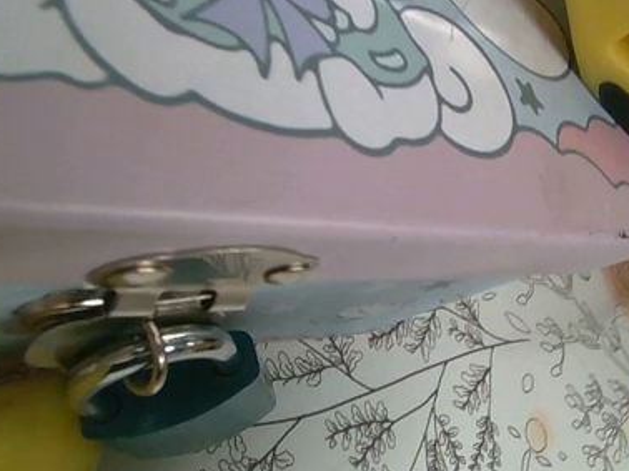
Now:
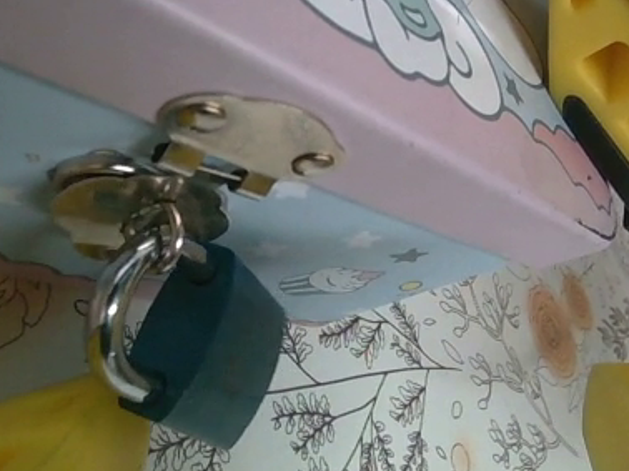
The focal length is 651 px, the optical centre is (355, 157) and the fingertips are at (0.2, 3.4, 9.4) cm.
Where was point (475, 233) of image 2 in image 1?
[500, 267]
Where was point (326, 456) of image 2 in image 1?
[389, 464]
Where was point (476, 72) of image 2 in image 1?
[478, 98]
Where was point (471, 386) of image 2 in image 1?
[542, 355]
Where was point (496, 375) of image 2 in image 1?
[569, 336]
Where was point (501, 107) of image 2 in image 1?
[514, 129]
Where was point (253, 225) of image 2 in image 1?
[257, 301]
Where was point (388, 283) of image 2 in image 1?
[426, 302]
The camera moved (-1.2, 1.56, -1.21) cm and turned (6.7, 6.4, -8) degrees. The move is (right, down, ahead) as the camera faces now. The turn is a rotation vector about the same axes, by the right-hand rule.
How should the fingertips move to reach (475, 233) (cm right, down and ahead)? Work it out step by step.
Match in image 1: (500, 267)
Lens distortion: small
Corrected for the turn = (500, 267) rotated by (-6.7, -6.4, 8) degrees = (406, 359)
Disparity in y = 359 - 233 = 126 px
Pixels from centre = 359 - 157 = 202 px
Depth = (focal length · move down - pixels from centre · move ahead) / disparity = (651 · 1.56 - 202 · (-1.21)) / 126 = (1015.56 - (-244.42)) / 126 = 1259.98 / 126 = 10.0 cm
Right of the camera = (x - centre x) · depth / focal length = (475 - 355) · 10.0 / 651 = 1.8 cm
Down from the camera = (y - centre y) · depth / focal length = (233 - 157) · 10.0 / 651 = 1.2 cm
From the fingertips = (right, down, depth) - fingertips = (1.8, 1.2, 10.0) - (0.2, 3.4, 9.4) = (1.6, -2.2, 0.6) cm
Is that point where the fingertips would close? no
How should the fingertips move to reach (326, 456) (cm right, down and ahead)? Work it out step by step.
Match in image 1: (389, 464)
Lens distortion: small
Corrected for the turn = (389, 464) rotated by (-6.7, -6.4, 8) degrees = (264, 561)
Disparity in y = 561 - 456 = 105 px
Pixels from centre = 561 - 157 = 404 px
Depth = (focal length · move down - pixels from centre · move ahead) / disparity = (651 · 1.56 - 404 · (-1.21)) / 105 = (1015.56 - (-488.84)) / 105 = 1504.4 / 105 = 14.3 cm
Right of the camera = (x - centre x) · depth / focal length = (326 - 355) · 14.3 / 651 = -0.6 cm
Down from the camera = (y - centre y) · depth / focal length = (456 - 157) · 14.3 / 651 = 6.6 cm
From the fingertips = (right, down, depth) - fingertips = (-0.6, 6.6, 14.3) - (0.2, 3.4, 9.4) = (-0.8, 3.2, 4.9) cm
Is that point where the fingertips would close? no
